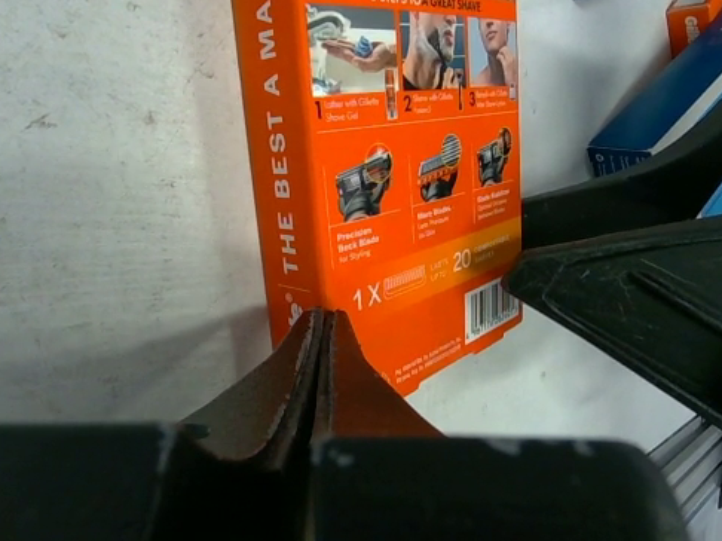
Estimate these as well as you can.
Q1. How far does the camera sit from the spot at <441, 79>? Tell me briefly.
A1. About 17 cm.

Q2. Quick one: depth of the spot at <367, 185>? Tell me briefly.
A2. About 15 cm.

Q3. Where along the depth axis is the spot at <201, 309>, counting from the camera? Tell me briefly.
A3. Depth: 15 cm.

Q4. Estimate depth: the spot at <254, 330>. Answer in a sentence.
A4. I'd say 17 cm.

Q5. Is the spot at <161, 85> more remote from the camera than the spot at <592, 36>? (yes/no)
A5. no

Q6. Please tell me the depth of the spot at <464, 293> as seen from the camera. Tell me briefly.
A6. Roughly 19 cm from the viewpoint.

